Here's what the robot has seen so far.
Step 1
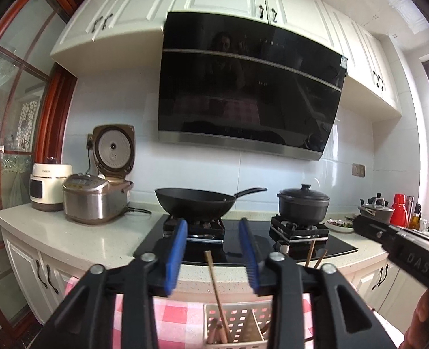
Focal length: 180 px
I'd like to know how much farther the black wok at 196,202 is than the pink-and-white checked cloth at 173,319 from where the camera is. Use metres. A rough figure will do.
0.23m

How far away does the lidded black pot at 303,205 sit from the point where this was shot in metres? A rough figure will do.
0.61m

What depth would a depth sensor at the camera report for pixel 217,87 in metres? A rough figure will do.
0.71m

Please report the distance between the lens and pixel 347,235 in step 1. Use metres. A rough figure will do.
0.67m

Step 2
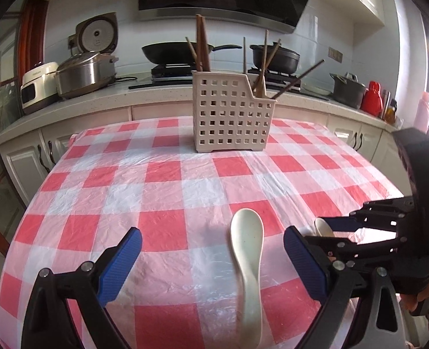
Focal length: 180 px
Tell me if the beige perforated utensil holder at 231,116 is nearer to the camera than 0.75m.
yes

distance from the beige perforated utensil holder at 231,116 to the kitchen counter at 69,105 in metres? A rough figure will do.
0.50m

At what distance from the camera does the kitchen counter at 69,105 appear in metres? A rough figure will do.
0.38m

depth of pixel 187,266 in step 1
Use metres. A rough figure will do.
0.41m

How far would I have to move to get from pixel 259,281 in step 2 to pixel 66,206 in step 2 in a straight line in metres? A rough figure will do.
0.27m

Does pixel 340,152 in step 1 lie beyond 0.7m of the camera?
yes

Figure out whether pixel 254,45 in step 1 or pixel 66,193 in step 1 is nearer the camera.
pixel 66,193 in step 1

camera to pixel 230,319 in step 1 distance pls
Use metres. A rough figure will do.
0.22m

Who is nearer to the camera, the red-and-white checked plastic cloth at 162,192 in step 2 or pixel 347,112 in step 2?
the red-and-white checked plastic cloth at 162,192 in step 2

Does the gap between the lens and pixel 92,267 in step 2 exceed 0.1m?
no

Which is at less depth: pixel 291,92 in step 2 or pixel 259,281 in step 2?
pixel 259,281 in step 2

